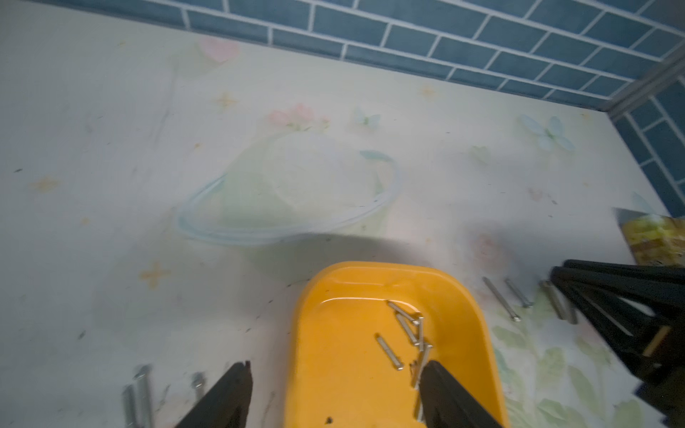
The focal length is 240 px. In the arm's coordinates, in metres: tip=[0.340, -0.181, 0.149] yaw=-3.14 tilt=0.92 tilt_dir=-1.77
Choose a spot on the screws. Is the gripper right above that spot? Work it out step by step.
Screws: pixel (408, 330)
Where the gripper would land: (296, 353)
Offset right in the picture ≈ 0.112 m
Offset up in the picture ≈ 0.019 m
Picture right, in the arm's axes = (cos(yaw), sin(yaw)) = (cos(-3.14), sin(-3.14)) = (-1.000, -0.002)
Picture up, in the arm's axes = (-sin(yaw), cos(yaw)) = (0.002, -1.000)
Move = offset right × picture right + offset up × picture up = 0.112 × (-1.000, -0.002) + 0.019 × (0.002, -1.000) = (-0.112, -0.019) m
Goal = tip + move = (0.340, -0.181) + (-0.112, -0.019) = (0.228, -0.200) m
Length of the move = √((-0.112)² + (-0.019)²) = 0.114 m
Lined up (within 0.02 m)? 0.114 ≥ 0.02, so no
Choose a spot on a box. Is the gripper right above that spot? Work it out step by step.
Box: pixel (343, 357)
Where the gripper would land: (296, 353)
Offset right in the picture ≈ 0.042 m
Offset up in the picture ≈ -0.003 m
Picture right, in the arm's axes = (cos(yaw), sin(yaw)) = (cos(-3.14), sin(-3.14)) = (-1.000, -0.002)
Picture up, in the arm's axes = (-sin(yaw), cos(yaw)) = (0.002, -1.000)
Move = offset right × picture right + offset up × picture up = 0.042 × (-1.000, -0.002) + (-0.003) × (0.002, -1.000) = (-0.042, 0.003) m
Goal = tip + move = (0.340, -0.181) + (-0.042, 0.003) = (0.298, -0.178) m
Length of the move = √((-0.042)² + 0.003²) = 0.042 m
Lined up (within 0.02 m)? 0.042 ≥ 0.02, so no
